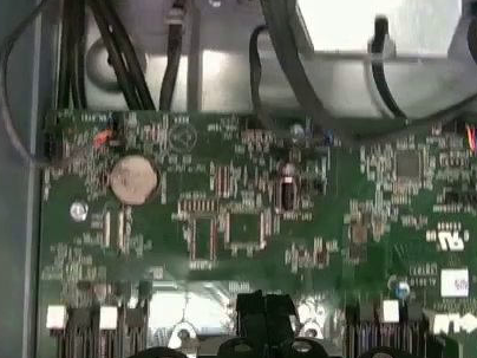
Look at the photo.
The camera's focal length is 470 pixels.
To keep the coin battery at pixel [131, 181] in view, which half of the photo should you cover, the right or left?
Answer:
Right
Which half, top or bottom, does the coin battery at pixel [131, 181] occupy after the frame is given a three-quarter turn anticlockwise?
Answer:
Top
